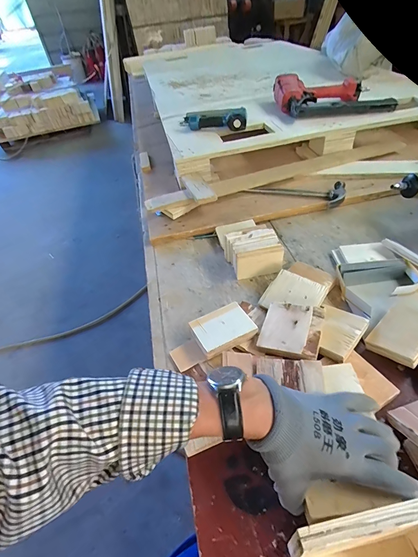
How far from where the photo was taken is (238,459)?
37.1 cm

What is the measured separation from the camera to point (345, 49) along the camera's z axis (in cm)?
109.2

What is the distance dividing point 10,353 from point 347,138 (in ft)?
4.794

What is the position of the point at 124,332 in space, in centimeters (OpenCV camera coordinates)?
(-38.9, 25.1, 140.0)

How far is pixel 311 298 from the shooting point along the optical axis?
503mm

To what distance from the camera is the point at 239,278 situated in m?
0.597

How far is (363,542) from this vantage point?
0.296 m

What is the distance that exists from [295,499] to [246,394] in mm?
116

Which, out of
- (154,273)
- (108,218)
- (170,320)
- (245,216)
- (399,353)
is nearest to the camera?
(399,353)

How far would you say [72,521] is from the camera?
853mm

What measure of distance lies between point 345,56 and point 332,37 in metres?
0.199

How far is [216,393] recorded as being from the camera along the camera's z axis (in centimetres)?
29.3

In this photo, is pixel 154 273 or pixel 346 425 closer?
pixel 346 425

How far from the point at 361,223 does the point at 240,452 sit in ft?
1.816

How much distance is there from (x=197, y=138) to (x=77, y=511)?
1134mm

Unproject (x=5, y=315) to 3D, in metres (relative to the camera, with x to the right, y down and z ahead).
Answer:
(-1.023, 0.188, 1.521)

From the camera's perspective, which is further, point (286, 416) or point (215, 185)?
point (215, 185)

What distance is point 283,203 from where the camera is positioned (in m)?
0.740

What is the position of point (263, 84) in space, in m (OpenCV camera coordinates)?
(0.223, -0.791, 1.234)

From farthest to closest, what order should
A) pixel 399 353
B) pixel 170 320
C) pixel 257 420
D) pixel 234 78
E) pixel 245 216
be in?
pixel 234 78 > pixel 245 216 > pixel 170 320 > pixel 399 353 > pixel 257 420

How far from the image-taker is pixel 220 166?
897 mm

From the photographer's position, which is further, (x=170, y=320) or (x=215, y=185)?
(x=215, y=185)

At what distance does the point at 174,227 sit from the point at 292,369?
45.2cm
